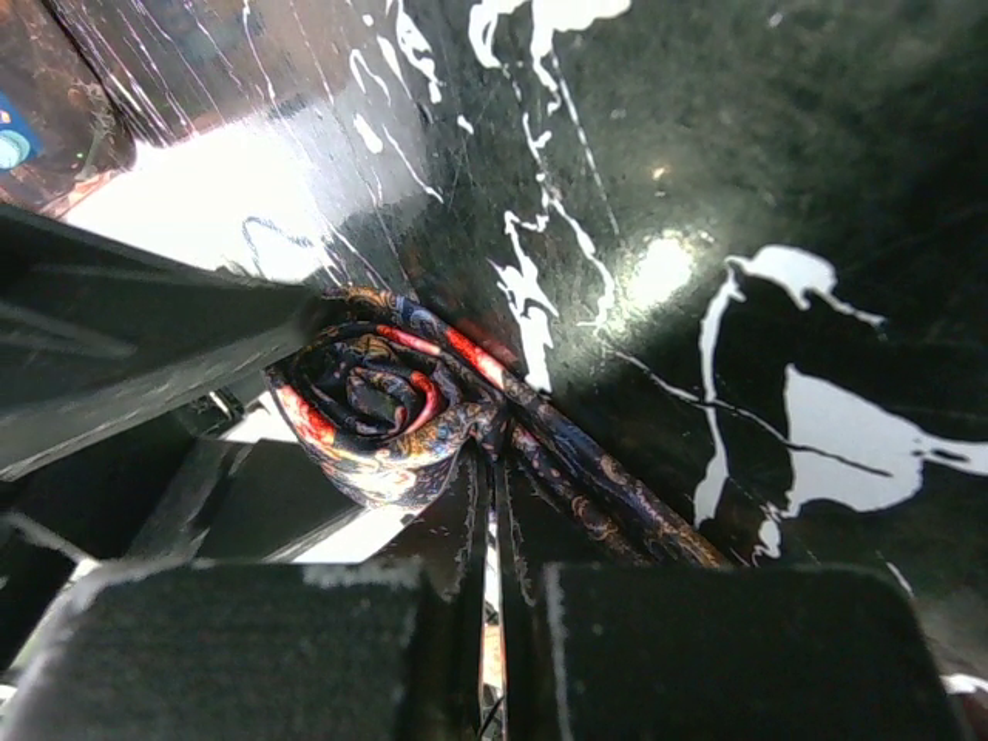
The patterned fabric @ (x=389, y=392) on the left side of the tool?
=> Yes
